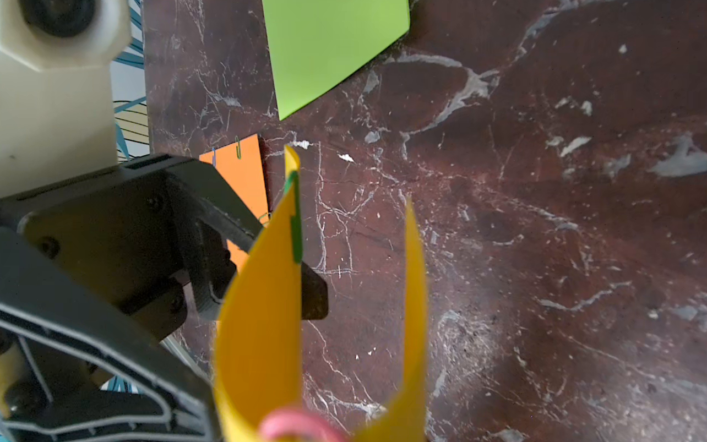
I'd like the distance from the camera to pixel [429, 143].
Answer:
21.5 cm
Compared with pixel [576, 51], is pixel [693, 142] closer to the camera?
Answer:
Yes
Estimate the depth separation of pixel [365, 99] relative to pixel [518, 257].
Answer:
6.5 cm
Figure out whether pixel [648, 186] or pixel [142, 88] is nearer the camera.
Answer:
Pixel [648, 186]
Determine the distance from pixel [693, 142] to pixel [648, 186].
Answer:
1.8 cm
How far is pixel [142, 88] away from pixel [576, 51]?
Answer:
69.2 cm
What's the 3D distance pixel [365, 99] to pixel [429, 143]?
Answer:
5.8 cm
